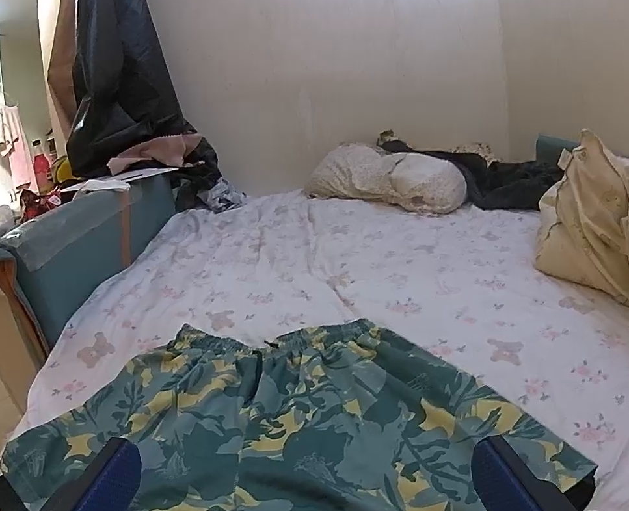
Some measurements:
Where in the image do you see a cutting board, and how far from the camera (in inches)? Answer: Not visible
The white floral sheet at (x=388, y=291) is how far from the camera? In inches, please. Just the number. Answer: 25.9
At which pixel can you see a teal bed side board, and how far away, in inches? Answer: (x=82, y=246), 26.2 inches
